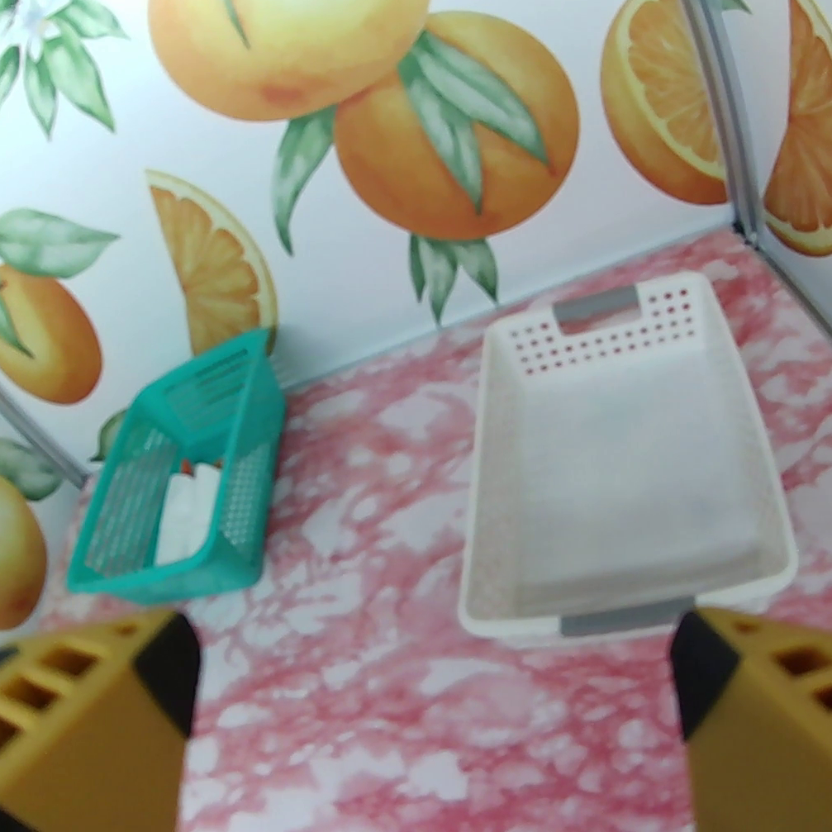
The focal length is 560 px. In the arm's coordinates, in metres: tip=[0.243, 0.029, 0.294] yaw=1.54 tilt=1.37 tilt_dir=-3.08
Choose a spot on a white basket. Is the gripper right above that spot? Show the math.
White basket: pixel (628, 495)
Where the gripper would land: (627, 783)
Error right in the picture ≈ 0.039 m
Error up in the picture ≈ 0.225 m
Picture right, in the arm's axes = (cos(yaw), sin(yaw)) = (cos(1.54), sin(1.54)) = (0.031, 1.000)
Picture up, in the arm's axes = (-sin(yaw), cos(yaw)) = (-1.000, 0.031)
Move = error right × picture right + error up × picture up = 0.039 × (0.031, 1.000) + 0.225 × (-1.000, 0.031) = (-0.224, 0.046) m
New position = tip + move = (0.243, 0.029) + (-0.224, 0.046) = (0.019, 0.075) m
Distance to move = √((-0.224)² + 0.046²) = 0.229 m
Lined up (within 0.02 m)? 0.229 ≥ 0.02, so no
